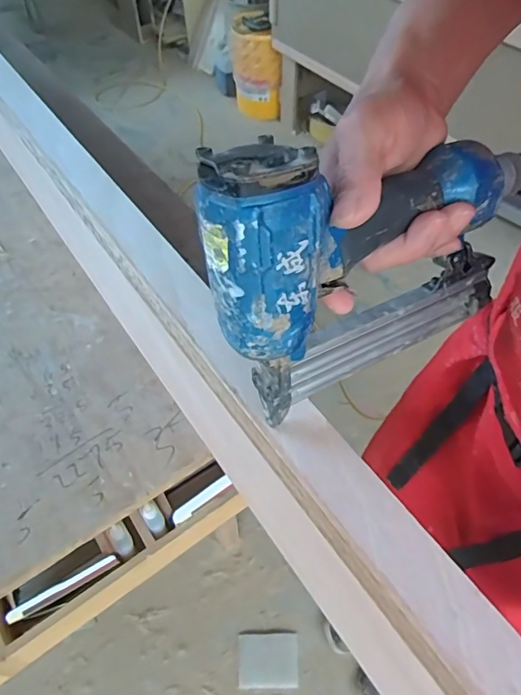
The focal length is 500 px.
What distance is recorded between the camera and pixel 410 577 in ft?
0.912

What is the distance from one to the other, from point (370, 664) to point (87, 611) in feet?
1.299

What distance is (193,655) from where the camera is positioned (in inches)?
41.28

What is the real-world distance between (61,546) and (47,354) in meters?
0.217

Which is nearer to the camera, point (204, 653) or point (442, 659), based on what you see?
point (442, 659)

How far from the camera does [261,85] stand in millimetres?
2322

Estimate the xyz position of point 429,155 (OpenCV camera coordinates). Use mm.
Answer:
(106, -120, 304)

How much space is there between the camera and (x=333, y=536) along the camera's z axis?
0.302 metres

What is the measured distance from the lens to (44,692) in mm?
1009

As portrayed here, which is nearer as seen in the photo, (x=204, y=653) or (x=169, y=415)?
(x=169, y=415)

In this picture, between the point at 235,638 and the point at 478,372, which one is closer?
the point at 478,372

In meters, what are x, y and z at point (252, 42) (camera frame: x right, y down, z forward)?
(-0.036, -1.380, 2.203)

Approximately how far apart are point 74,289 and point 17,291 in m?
0.071

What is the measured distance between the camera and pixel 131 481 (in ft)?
1.536

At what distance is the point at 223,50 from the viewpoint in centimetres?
246.6

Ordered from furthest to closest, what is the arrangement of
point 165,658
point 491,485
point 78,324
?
point 165,658
point 78,324
point 491,485

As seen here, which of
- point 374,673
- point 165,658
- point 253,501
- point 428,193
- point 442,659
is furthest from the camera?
point 165,658

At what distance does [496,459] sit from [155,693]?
3.010ft

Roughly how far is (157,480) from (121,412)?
0.280 feet

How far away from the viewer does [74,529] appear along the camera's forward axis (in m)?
0.442

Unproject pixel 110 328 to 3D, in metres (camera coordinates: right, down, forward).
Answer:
(-0.174, -0.022, 0.579)

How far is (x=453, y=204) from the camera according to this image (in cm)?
29.2

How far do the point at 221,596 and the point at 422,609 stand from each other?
952 millimetres
